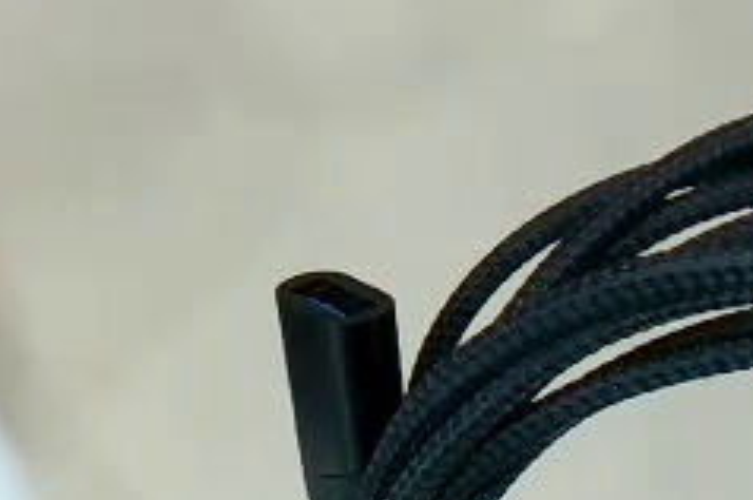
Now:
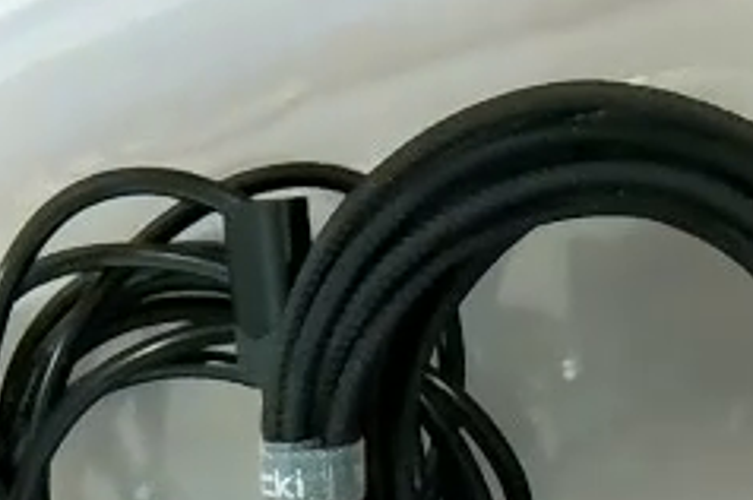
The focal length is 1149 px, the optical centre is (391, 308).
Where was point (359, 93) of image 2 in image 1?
out of view
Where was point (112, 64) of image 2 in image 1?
out of view
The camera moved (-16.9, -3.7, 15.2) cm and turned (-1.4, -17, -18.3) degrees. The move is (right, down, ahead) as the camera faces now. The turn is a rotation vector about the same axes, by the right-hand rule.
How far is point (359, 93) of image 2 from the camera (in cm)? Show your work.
Match in image 1: out of view, so can't triangulate
Depth by eye: about 26.2 cm
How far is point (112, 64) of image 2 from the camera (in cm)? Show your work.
Match in image 1: out of view, so can't triangulate
Depth by eye: about 22.6 cm
